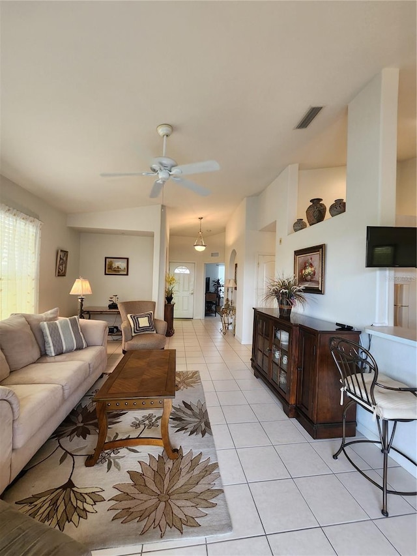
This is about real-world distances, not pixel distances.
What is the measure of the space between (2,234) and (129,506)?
11.1 ft

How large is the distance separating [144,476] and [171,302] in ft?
16.9

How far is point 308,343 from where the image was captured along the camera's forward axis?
240 centimetres

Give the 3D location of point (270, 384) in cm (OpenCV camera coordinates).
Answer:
(79, 136, 305)

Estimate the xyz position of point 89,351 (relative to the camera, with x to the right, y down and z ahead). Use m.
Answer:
(-1.49, 0.91, 2.99)

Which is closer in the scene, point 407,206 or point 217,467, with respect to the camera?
point 217,467

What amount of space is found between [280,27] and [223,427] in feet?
10.9

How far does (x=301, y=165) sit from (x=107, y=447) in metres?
4.53

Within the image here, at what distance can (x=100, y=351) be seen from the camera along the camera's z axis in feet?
10.3

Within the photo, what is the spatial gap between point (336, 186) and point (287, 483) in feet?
14.1

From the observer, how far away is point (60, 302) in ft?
15.9

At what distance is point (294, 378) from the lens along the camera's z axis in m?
2.52

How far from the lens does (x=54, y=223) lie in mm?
4527

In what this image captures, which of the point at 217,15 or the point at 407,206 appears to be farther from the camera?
the point at 407,206

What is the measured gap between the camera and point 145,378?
2105 millimetres

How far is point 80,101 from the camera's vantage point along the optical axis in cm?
212

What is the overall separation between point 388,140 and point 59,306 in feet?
18.6

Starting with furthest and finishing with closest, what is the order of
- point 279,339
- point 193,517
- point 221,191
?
point 221,191, point 279,339, point 193,517

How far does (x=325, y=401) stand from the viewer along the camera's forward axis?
7.28 ft

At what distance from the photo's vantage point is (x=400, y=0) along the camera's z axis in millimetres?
1639

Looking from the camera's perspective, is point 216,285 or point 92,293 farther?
point 216,285

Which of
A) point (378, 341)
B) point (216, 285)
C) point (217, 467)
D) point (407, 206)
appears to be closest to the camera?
point (217, 467)

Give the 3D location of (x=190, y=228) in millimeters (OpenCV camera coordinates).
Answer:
(-589, -1627, 7855)
